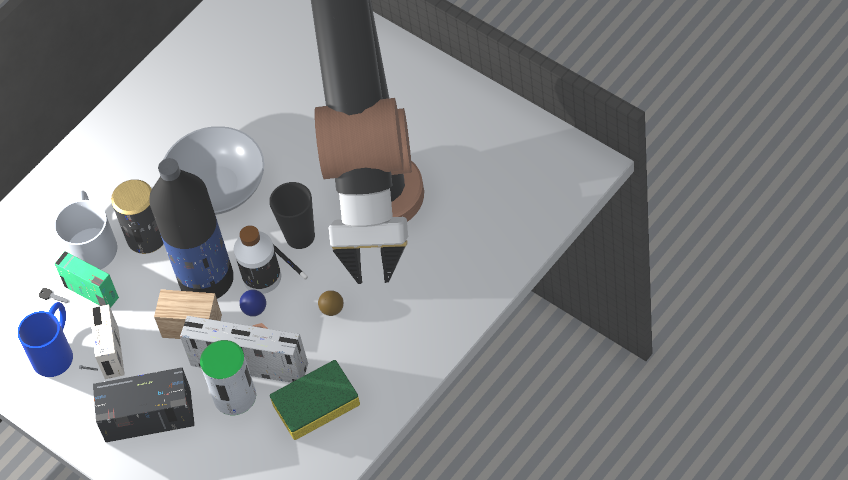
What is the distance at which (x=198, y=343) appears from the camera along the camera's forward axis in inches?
135.75

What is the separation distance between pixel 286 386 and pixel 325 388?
6.0 cm

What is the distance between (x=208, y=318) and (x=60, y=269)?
0.26 meters

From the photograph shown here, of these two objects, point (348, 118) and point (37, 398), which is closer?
point (348, 118)

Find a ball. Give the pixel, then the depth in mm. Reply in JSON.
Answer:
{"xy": [330, 303], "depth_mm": 3513}

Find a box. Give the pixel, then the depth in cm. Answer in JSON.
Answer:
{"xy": [86, 280], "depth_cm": 353.9}

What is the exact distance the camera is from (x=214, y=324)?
344.8 centimetres

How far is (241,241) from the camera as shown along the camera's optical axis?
11.457 feet

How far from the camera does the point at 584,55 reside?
179.62 inches

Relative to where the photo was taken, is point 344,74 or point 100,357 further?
point 100,357

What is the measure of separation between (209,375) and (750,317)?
1238 millimetres

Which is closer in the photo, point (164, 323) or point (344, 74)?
point (344, 74)

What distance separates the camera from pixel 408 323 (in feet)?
11.55

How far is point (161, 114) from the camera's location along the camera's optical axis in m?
3.79

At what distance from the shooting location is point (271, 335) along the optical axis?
342.8cm

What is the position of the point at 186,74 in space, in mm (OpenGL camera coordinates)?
(-398, 277, -3828)

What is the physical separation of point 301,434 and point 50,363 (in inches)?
16.10

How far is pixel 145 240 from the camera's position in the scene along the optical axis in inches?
141.90

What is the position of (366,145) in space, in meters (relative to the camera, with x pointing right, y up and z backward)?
(-0.078, 0.128, -3.096)
